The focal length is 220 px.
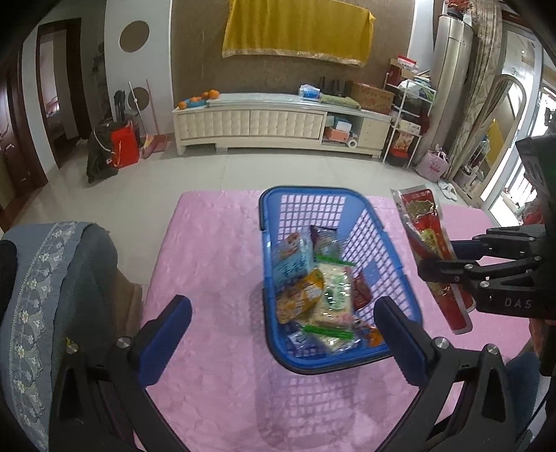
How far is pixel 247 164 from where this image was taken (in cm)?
140.8

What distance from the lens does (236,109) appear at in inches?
50.96

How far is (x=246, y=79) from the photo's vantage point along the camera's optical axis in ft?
4.64

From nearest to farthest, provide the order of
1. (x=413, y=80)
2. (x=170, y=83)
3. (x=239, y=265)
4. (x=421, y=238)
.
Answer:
(x=421, y=238) < (x=239, y=265) < (x=413, y=80) < (x=170, y=83)

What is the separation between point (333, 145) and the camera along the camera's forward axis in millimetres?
1565

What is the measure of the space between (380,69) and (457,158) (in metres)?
1.11

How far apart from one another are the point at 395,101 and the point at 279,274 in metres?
1.75

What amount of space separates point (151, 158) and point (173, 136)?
31.5 centimetres

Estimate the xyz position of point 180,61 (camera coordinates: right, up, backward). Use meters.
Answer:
(-0.789, 1.327, -1.215)

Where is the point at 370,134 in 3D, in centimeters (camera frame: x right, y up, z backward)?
(74.1, 74.3, -150.2)

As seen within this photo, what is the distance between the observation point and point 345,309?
10.35 inches

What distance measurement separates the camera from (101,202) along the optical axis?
3.531 ft

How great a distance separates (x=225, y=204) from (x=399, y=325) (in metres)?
0.44

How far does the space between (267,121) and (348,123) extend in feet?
2.02

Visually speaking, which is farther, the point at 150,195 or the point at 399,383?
the point at 150,195

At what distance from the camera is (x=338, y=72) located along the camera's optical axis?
1398 millimetres

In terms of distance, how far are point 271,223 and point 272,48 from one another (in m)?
1.56

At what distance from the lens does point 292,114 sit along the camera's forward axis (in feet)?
4.47

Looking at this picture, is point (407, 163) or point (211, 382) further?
point (407, 163)

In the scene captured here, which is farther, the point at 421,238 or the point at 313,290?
the point at 313,290

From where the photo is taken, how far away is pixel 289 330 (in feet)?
0.92

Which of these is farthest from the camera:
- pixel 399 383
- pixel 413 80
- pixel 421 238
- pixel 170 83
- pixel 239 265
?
pixel 170 83

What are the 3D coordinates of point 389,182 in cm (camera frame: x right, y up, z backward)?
(84.3, 33.9, -144.6)
